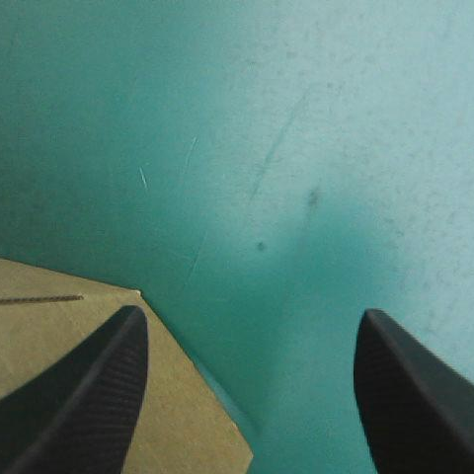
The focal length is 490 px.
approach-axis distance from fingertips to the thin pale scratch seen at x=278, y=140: 15.3 cm
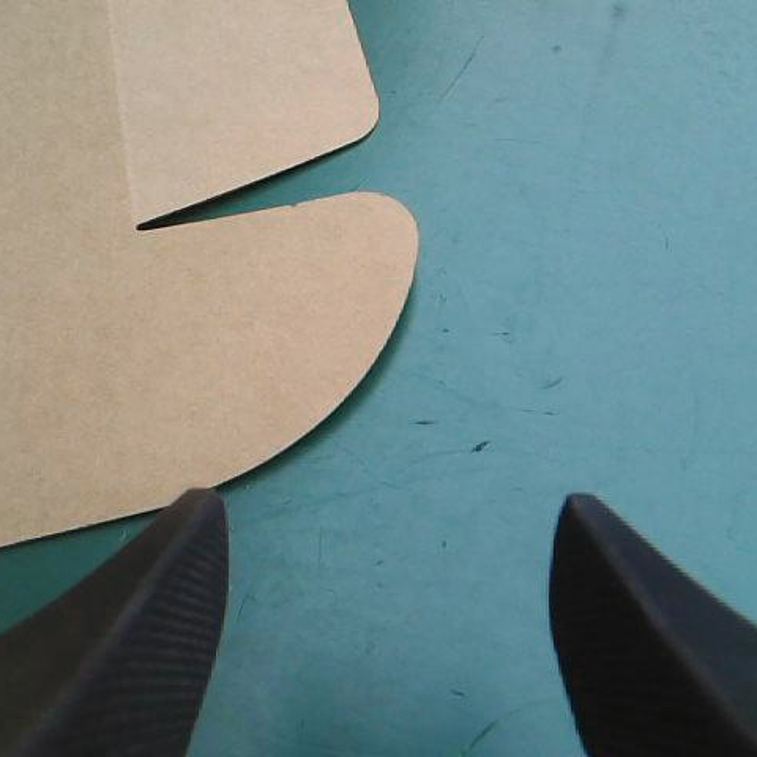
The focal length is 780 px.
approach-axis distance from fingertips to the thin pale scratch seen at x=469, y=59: 24.0 cm
